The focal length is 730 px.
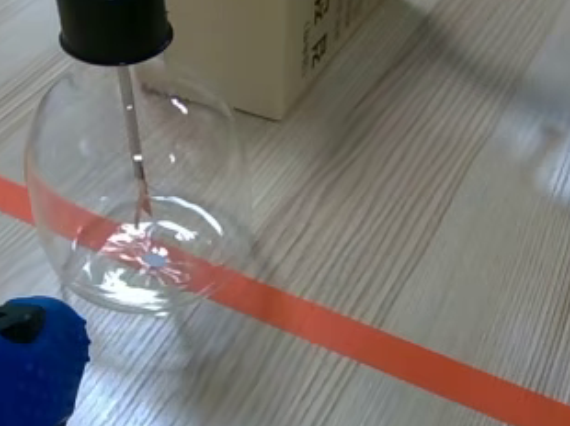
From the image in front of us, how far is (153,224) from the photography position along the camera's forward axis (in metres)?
0.304

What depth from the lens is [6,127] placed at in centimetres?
42.3

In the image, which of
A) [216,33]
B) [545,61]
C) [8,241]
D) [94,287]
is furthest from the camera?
[545,61]

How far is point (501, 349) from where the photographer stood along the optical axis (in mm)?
314

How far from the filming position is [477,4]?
0.531 meters

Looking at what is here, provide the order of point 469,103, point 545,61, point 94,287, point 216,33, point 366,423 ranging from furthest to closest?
point 545,61 → point 469,103 → point 216,33 → point 94,287 → point 366,423

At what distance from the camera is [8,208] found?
0.375 metres

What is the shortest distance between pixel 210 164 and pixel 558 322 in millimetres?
173

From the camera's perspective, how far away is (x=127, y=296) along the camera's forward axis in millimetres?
318

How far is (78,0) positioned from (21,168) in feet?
0.571

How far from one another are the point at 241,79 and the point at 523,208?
170 mm

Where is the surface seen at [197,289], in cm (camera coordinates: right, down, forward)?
(-3.9, 3.5, 32.9)

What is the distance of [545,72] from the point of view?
471mm

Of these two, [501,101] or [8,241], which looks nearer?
[8,241]

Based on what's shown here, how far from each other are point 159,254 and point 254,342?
56 mm

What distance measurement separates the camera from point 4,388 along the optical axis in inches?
3.57

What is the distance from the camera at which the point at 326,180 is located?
1.293ft

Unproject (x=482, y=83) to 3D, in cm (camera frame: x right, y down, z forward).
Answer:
(12.4, -8.1, 46.2)

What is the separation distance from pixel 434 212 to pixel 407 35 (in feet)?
0.559

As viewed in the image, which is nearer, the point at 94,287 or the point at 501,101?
the point at 94,287

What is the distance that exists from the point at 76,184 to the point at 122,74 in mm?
49

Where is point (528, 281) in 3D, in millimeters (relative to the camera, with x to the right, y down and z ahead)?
(118, 33, 343)

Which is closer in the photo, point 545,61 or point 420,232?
point 420,232
